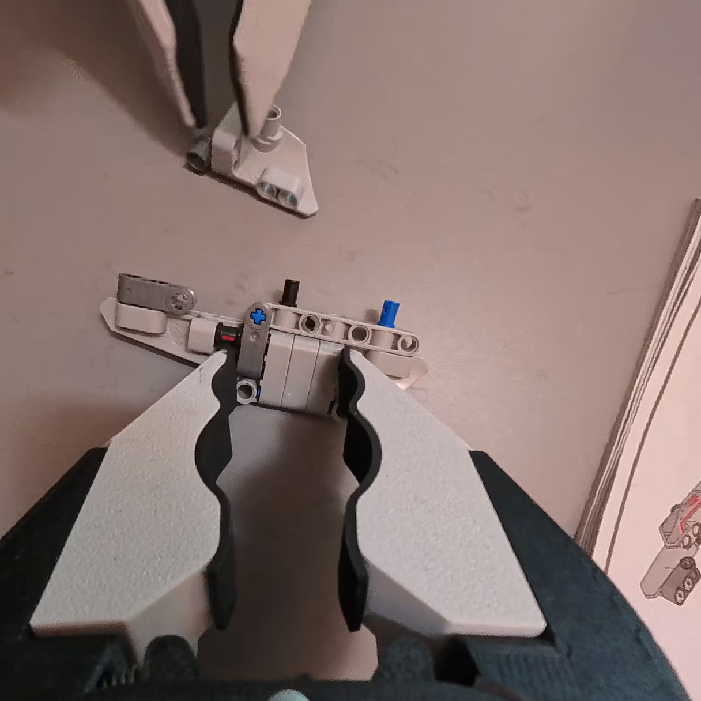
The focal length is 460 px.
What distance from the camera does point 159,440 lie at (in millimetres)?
89

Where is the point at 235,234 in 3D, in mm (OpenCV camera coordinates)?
(-41, -39, 161)

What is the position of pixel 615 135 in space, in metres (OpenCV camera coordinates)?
(0.092, -0.075, 0.190)

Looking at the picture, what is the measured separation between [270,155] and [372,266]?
0.171 feet

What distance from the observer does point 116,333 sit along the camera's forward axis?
148 millimetres

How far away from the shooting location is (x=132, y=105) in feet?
0.53

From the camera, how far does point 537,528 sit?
0.08 meters

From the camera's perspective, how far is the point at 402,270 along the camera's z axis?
16.9cm

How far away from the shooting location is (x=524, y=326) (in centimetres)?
17.3

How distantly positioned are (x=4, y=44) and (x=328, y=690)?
21.8cm

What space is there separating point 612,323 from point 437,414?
0.229ft

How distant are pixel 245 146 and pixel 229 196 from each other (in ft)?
0.06

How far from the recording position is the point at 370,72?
179mm

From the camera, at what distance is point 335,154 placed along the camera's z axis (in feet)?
0.56

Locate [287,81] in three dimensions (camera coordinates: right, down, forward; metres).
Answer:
(-0.024, -0.094, 0.173)

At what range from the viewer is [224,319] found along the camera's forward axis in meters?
0.15
